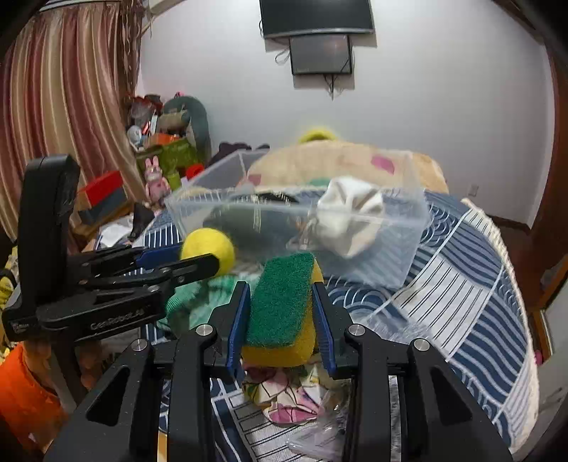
How far is pixel x=254, y=352 from me, looking through this camera? No need to be exact. Reply in plain English. Answer: Pixel x=254, y=352 sits 4 inches from the camera.
How far is it from pixel x=431, y=170 over to pixel x=322, y=312? No need to be exact. Reply in plain English. Answer: Pixel x=431, y=170 and pixel x=322, y=312 sit about 32 inches from each other.
Please give distance of pixel x=254, y=352 from pixel x=224, y=91. No need to be exact. Reply in plain English. Answer: distance from pixel x=254, y=352 to pixel x=224, y=91 is roughly 72 inches
Distance of pixel x=224, y=91 from camera < 40 inches? Answer: Nope
Where along the depth axis is pixel x=253, y=371, counting from the camera? No need to be exact. Reply in plain English. Answer: Relative to the camera, pixel x=253, y=371 sits at a depth of 5 inches.
What is the distance between the camera and pixel x=431, y=170? No need to be exact. Reply in plain English. Answer: The range from the camera to pixel x=431, y=170 is 25 inches.
